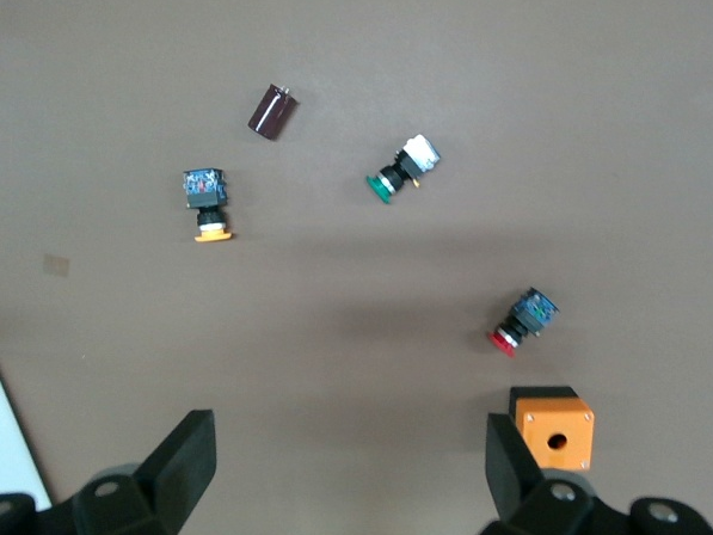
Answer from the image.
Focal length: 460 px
Q: In which direction, left or right, would the orange box at pixel (x=555, y=426) travel across the frame if it were taken away from the middle?
A: right
Q: Is it false that the orange box at pixel (x=555, y=426) sits left of the photo's centre?
A: yes
